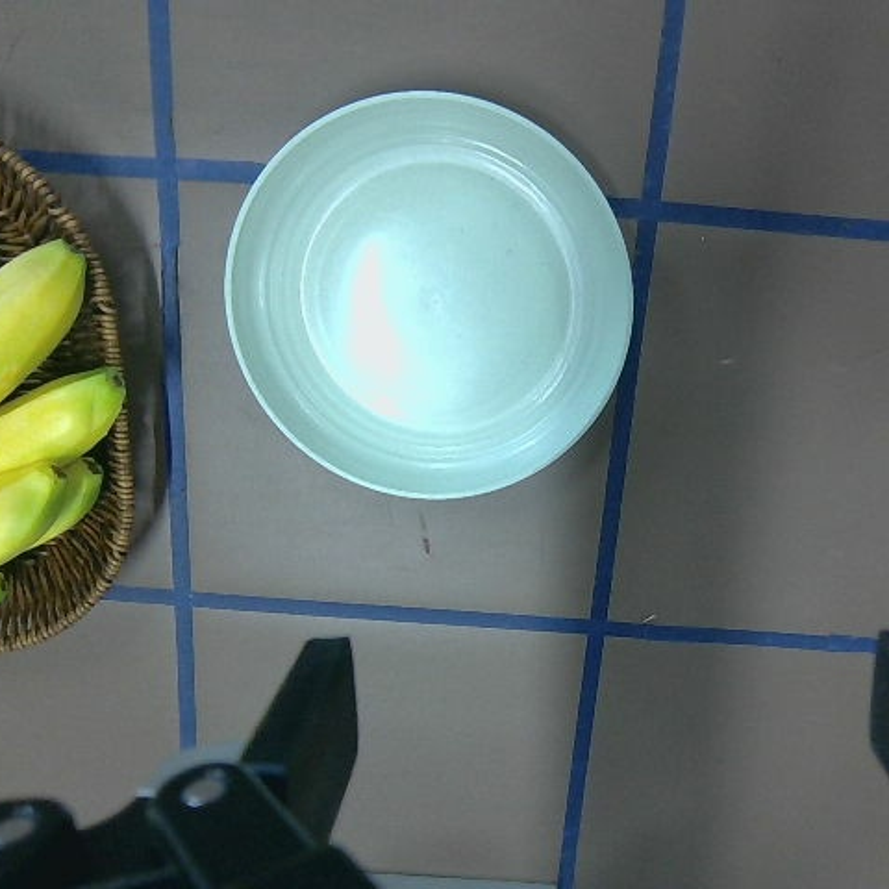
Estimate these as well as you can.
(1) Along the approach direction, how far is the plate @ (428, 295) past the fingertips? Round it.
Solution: 0.30 meters.
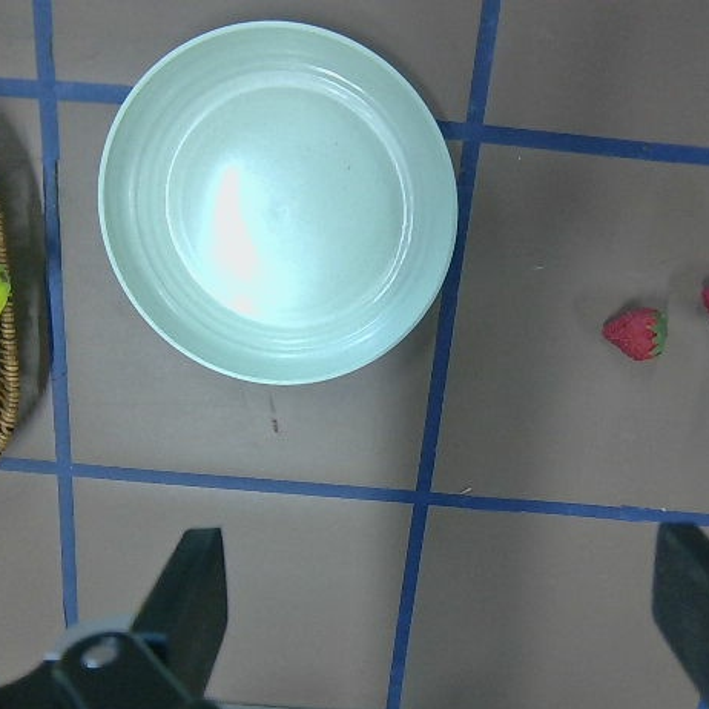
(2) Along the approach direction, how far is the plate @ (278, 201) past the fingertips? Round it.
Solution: 0.28 meters.
